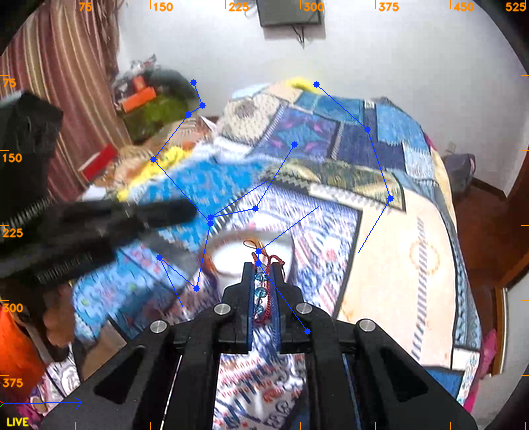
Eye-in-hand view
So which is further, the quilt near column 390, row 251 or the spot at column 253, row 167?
The spot at column 253, row 167.

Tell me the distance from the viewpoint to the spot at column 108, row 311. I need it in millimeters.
About 197 mm.

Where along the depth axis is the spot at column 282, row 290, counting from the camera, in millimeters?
About 91 mm.

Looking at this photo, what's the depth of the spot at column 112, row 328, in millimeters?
About 178 mm.

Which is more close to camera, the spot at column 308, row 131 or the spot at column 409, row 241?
The spot at column 409, row 241.

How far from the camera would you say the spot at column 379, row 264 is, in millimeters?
About 208 mm.

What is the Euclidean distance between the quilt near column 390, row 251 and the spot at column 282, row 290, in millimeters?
About 202 mm.

